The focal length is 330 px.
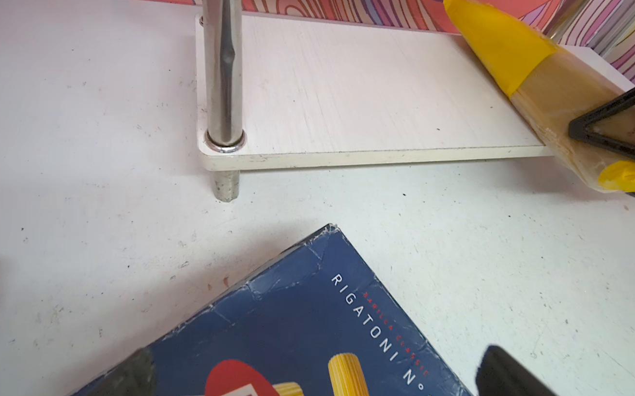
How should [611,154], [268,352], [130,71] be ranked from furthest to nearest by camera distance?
[130,71] > [611,154] > [268,352]

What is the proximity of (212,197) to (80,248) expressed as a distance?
10.2 cm

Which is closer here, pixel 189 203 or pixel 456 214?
pixel 189 203

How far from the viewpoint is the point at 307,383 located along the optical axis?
0.165m

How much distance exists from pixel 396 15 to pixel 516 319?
519 millimetres

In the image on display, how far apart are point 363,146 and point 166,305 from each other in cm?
18.8

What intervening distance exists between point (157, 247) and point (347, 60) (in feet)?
0.824

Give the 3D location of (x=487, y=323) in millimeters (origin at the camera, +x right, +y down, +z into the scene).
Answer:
(142, 97, 277)

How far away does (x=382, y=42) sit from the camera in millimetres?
385

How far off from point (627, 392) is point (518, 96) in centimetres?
26.2

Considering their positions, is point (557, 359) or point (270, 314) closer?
point (270, 314)

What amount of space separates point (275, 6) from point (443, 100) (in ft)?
1.141

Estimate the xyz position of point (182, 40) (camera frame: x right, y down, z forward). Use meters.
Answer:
(-0.176, -0.193, 0.414)

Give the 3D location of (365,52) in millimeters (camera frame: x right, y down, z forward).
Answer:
(54, -154, 362)

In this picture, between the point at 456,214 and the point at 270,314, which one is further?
the point at 456,214

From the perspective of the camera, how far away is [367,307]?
19.3 centimetres

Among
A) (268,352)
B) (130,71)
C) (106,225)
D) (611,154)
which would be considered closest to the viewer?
(268,352)

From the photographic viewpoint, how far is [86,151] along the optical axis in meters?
0.291

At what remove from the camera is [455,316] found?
0.274 metres

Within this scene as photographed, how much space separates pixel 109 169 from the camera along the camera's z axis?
11.24 inches

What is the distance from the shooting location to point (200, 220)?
27.6 centimetres

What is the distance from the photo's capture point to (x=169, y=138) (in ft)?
1.048

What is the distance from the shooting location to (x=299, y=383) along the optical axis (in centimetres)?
16.4
